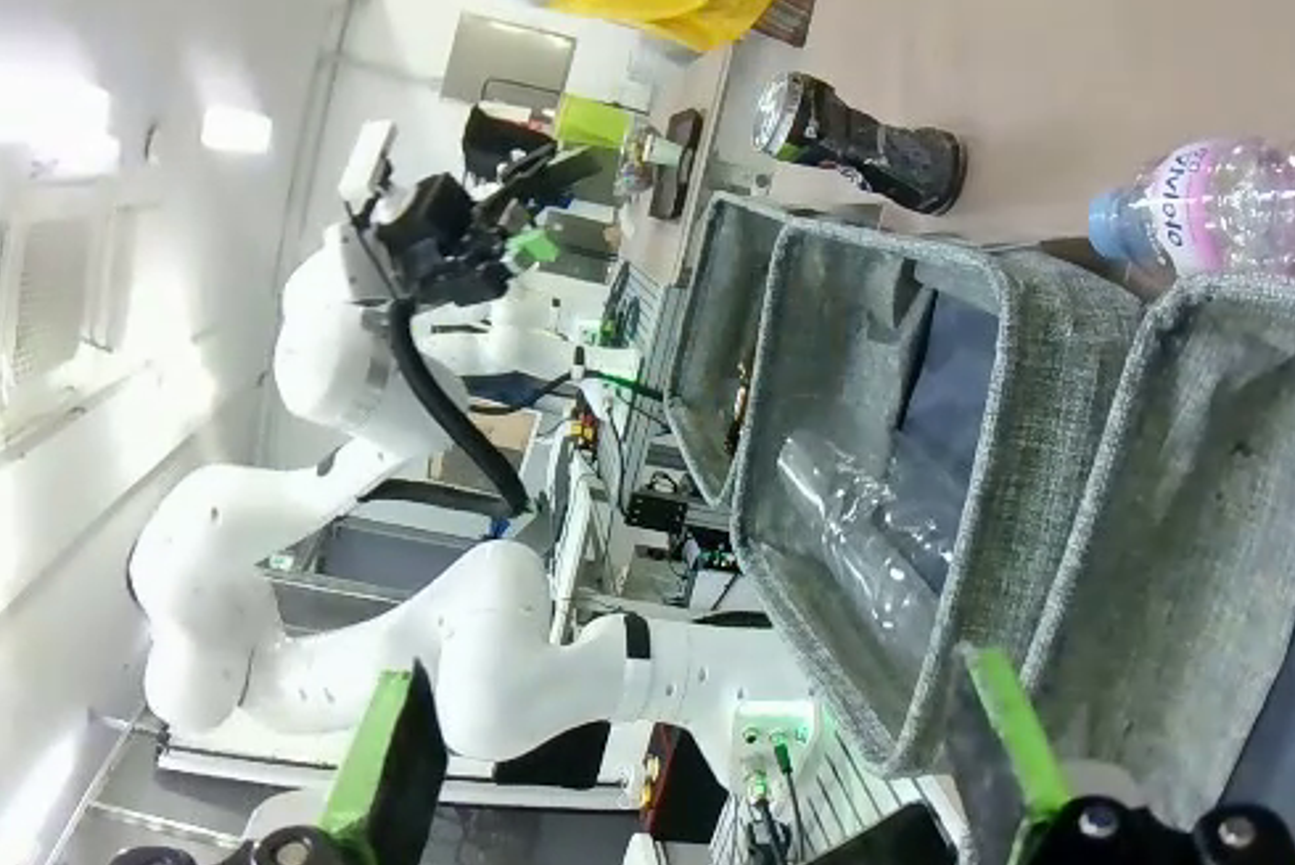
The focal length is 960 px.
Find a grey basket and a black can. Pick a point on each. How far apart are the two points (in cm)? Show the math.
Grey basket: pixel (844, 318), depth ~ 60.9 cm
Black can: pixel (804, 125), depth ~ 55.4 cm
Gap in the image plane ~ 11.6 cm
Depth gap = 60.9 - 55.4 = 5.5 cm
Straight-line distance = sqrt(gap in the image plane**2 + depth gap**2) = sqrt(11.6**2 + 5.5**2) = 12.8 cm
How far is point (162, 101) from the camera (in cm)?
330.2
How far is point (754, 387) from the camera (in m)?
0.61
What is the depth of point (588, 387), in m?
2.56
